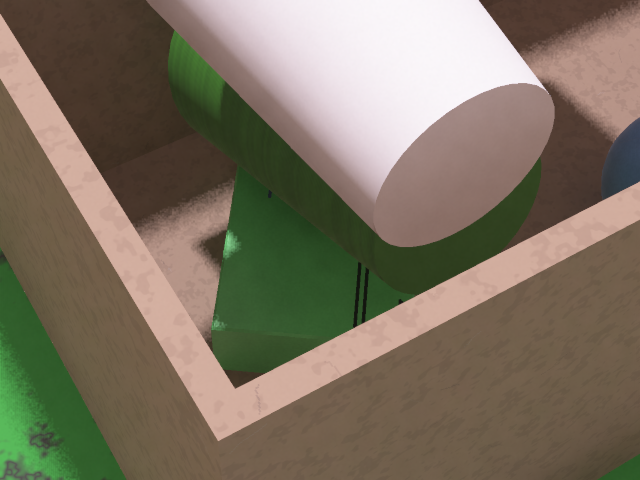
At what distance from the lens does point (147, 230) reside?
434 millimetres

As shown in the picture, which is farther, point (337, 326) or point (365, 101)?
point (337, 326)

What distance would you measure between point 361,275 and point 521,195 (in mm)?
71

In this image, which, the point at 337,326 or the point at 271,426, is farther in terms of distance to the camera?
the point at 337,326

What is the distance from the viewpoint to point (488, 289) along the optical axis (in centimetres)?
22.5

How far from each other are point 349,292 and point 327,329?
0.052 feet

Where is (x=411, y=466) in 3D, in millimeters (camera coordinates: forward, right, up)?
(273, 21, -52)

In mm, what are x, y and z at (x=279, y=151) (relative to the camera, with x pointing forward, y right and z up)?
(343, -12, 26)

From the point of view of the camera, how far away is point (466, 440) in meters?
0.281

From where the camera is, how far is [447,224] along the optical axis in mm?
285

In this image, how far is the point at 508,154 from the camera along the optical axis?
0.276 metres

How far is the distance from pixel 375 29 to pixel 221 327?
14.9 cm

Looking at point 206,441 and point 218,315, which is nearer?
point 206,441

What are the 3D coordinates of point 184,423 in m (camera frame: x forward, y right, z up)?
(0.230, -0.026, -0.036)

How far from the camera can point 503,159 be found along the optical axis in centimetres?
27.6

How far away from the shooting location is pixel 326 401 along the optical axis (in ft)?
0.716

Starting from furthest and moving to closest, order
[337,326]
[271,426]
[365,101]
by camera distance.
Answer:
1. [337,326]
2. [365,101]
3. [271,426]

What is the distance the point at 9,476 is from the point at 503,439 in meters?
0.171

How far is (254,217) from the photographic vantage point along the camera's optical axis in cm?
40.5

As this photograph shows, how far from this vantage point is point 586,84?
48.2 cm

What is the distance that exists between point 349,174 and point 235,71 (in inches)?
1.74

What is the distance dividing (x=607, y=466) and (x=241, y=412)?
20.6 centimetres

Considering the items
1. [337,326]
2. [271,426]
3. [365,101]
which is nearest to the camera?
[271,426]
